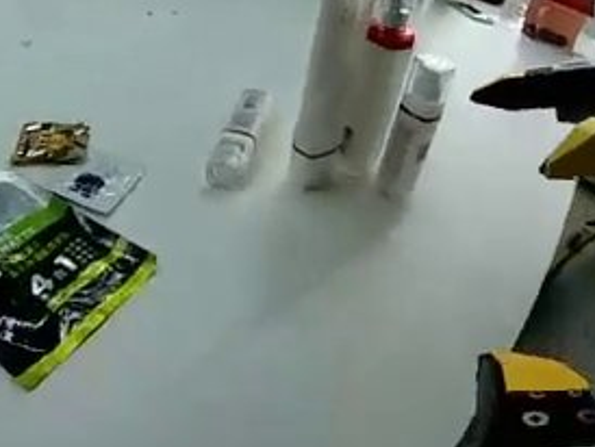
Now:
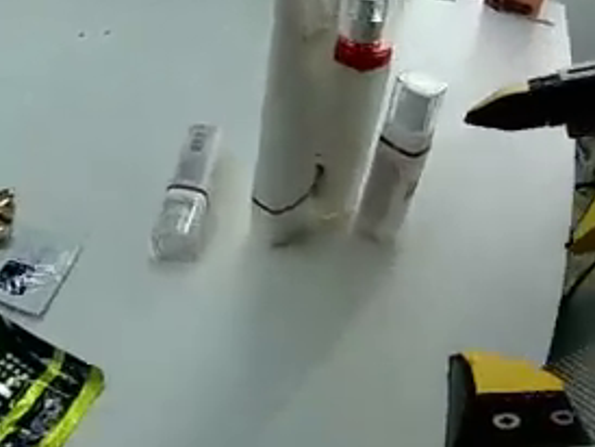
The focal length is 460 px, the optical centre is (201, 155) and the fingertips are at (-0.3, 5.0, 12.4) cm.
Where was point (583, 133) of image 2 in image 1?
[569, 118]
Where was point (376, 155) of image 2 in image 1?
[396, 121]
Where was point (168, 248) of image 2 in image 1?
[220, 176]
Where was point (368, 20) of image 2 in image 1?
[397, 11]
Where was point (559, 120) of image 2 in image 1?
[549, 104]
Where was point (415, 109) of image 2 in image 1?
[429, 83]
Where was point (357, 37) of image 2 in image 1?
[387, 24]
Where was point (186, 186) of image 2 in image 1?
[239, 131]
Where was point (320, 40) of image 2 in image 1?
[357, 27]
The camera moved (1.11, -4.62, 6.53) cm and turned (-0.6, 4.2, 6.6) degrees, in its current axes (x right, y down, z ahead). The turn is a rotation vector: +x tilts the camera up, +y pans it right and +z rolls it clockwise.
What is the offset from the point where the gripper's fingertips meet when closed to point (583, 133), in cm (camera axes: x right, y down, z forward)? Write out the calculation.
Match in image 1: (569, 118)
Lens distortion: large, but it mostly cancels out here
Corrected for the turn = (569, 118) rotated by (0.6, -4.2, -6.6) degrees = (511, 77)
Parallax in x = 511 − 583 = -72 px
Pixels from centre = 511 − 201 = 310 px
Depth = (focal length × move right − pixels from centre × move ahead) / parallax = (460 × 1.11 − 310 × 6.53) / (-72) = (510.6 − 2024.3) / (-72) = -1513.7 / (-72) = 21.0 cm
Right of the camera ≈ 23.4 cm
Down from the camera ≈ -1.4 cm
Offset = (right, down, depth) − fingertips = (23.4, -1.4, 21.0) − (-0.3, 5.0, 12.4) = (23.7, -6.4, 8.6) cm
Between the fingers? no
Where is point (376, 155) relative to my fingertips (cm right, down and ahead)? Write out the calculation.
Match in image 1: (396, 121)
Lens distortion: too large to triangulate
Estimated depth ≈ 26.9 cm
Right of the camera ≈ 10.8 cm
Down from the camera ≈ 0.0 cm
Offset = (right, down, depth) − fingertips = (10.8, 0.0, 26.9) − (-0.3, 5.0, 12.4) = (11.1, -5.0, 14.5) cm
Between the fingers? no
